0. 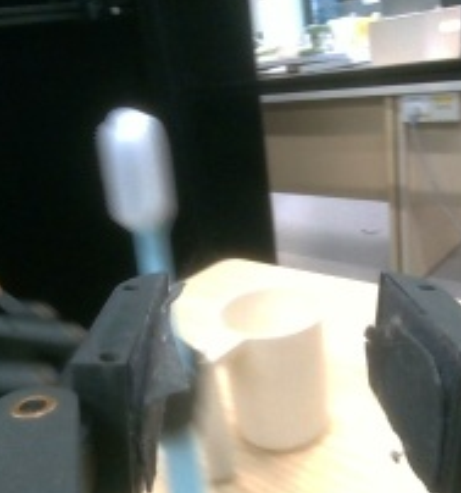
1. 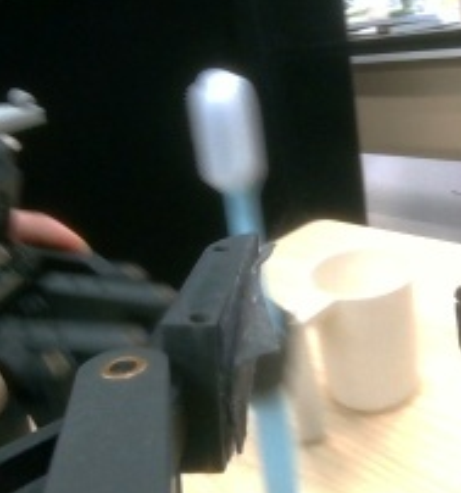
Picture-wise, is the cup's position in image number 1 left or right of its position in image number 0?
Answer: right
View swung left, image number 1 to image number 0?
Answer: no
